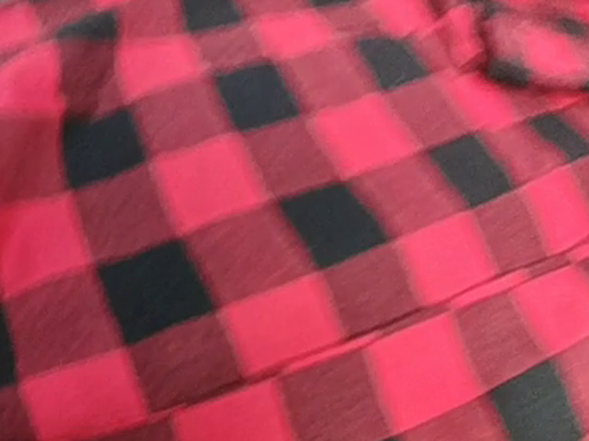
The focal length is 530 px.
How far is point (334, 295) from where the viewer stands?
212 millimetres

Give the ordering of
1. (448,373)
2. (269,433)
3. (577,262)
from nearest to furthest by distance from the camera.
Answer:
(269,433), (448,373), (577,262)

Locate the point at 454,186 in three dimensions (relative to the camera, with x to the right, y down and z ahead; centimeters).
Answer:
(7.7, -1.7, 25.1)

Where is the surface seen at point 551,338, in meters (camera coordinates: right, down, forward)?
(0.115, 0.051, 0.214)

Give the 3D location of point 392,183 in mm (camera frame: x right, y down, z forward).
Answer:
(46, -18, 247)

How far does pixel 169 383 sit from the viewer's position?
0.596ft

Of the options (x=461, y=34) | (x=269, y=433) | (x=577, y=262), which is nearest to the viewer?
(x=269, y=433)

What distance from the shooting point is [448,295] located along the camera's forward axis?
8.74 inches

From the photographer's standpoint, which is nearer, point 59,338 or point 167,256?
point 59,338

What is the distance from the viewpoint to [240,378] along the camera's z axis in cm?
19.0

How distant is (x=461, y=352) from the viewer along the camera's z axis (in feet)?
0.680

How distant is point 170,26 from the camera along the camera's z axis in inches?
10.98

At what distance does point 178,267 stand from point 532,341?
0.154 m

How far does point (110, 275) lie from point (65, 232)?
0.097 ft

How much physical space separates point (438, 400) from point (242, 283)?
90 mm

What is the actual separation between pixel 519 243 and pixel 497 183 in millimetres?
33

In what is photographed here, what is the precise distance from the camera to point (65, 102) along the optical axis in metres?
0.229

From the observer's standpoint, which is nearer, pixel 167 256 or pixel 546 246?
pixel 167 256

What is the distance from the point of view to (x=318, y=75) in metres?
0.275

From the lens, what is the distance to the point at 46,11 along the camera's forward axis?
27.1 centimetres

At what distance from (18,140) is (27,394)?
0.337 ft

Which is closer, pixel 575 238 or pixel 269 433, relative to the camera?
pixel 269 433

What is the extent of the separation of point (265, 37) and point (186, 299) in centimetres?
16.0
